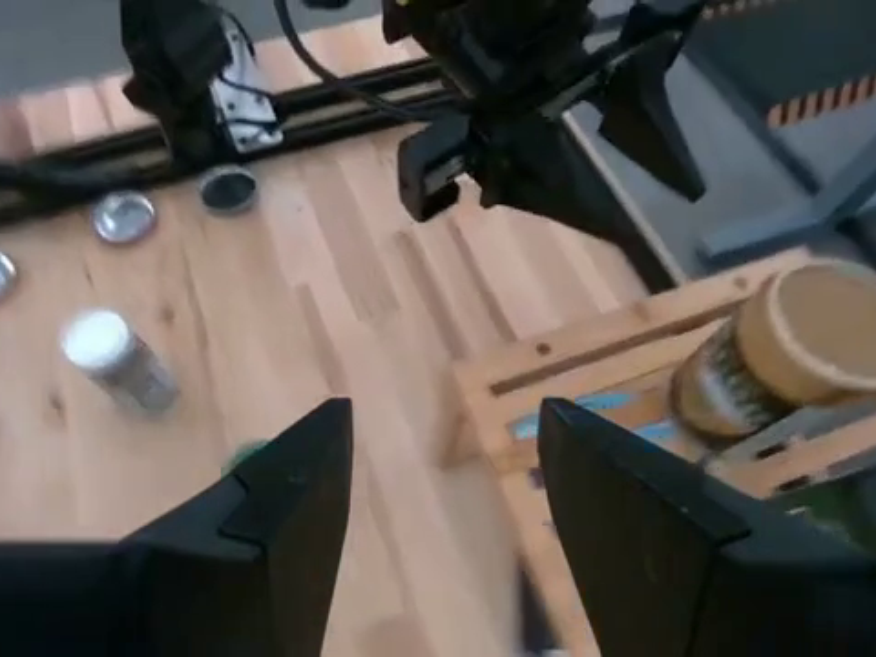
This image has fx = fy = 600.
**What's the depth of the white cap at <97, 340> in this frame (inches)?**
16.4 in.

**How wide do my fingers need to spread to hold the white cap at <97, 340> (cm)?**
4.4 cm.

